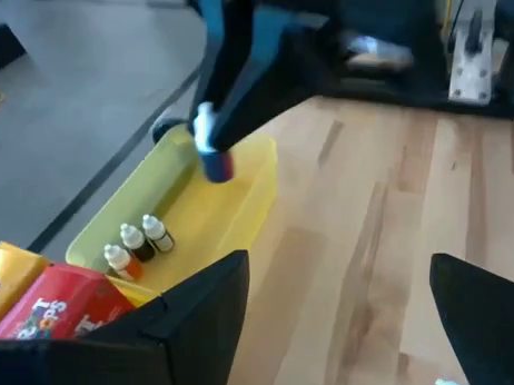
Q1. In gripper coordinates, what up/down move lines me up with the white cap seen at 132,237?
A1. Go 0.087 m down.

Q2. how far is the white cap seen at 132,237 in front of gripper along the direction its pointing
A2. Still 0.203 m.

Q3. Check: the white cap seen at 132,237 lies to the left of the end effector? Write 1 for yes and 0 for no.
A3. 1

